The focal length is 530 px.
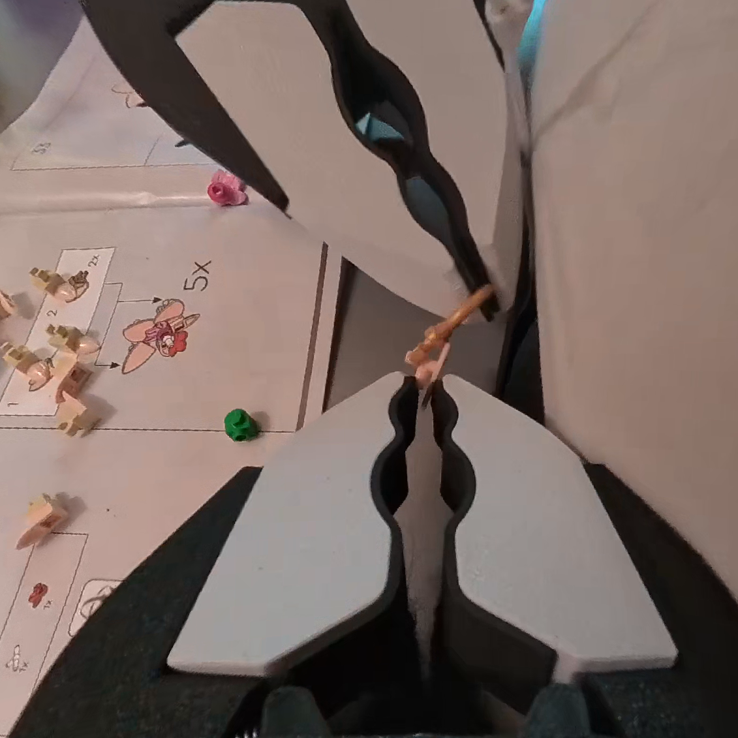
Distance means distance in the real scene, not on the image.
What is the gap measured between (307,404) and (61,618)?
0.310 feet

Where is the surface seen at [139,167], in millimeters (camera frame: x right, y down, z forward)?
(-97, -85, 249)

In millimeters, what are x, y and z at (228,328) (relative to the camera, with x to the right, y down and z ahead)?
(-49, -13, 199)

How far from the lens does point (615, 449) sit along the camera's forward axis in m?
0.101

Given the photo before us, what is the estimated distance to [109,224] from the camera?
0.239 meters

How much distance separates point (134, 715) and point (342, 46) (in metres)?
0.138

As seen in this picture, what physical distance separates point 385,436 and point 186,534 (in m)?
0.039

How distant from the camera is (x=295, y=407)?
177 millimetres

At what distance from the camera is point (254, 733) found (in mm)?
59

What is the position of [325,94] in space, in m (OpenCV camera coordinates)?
(-0.009, -0.060, 0.125)

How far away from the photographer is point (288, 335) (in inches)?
7.54

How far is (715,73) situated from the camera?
8.6cm

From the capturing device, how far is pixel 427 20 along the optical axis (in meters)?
0.124

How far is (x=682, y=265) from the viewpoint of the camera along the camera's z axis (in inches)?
3.56

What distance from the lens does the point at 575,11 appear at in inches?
5.13
